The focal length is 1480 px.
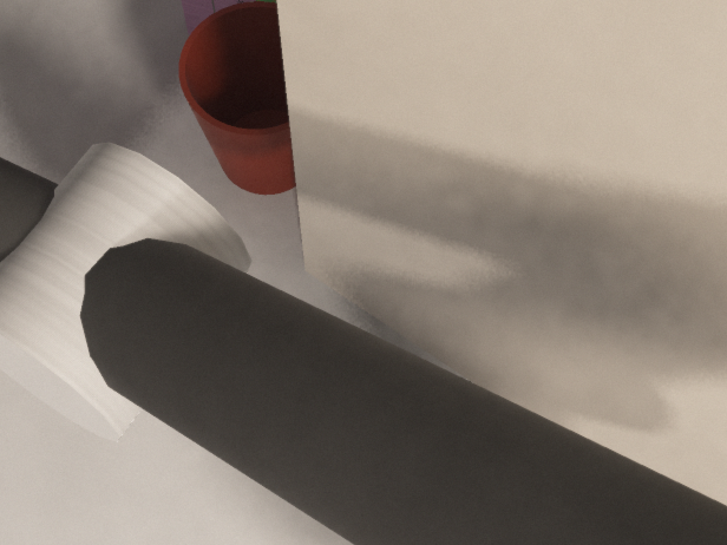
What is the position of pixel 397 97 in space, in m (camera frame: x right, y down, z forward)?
(0.011, -0.060, 0.503)

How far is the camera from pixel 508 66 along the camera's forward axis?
44.0 cm

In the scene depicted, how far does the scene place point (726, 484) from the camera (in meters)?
0.595

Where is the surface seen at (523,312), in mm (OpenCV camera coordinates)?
(63, 16, 585)

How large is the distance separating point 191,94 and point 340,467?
27.9cm

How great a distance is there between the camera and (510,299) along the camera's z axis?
582 millimetres

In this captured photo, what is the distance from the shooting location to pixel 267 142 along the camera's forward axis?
26.05 inches

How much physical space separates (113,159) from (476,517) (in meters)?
0.234

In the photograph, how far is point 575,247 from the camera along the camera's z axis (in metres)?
0.509

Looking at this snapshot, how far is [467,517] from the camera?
15.50 inches

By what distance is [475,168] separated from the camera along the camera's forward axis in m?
0.509

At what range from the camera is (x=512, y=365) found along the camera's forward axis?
2.099 ft

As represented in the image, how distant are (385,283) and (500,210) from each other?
0.143 meters

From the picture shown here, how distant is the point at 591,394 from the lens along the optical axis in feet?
1.999

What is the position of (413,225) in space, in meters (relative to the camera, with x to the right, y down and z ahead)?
(0.020, -0.018, 0.585)

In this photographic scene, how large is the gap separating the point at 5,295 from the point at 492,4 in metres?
0.220
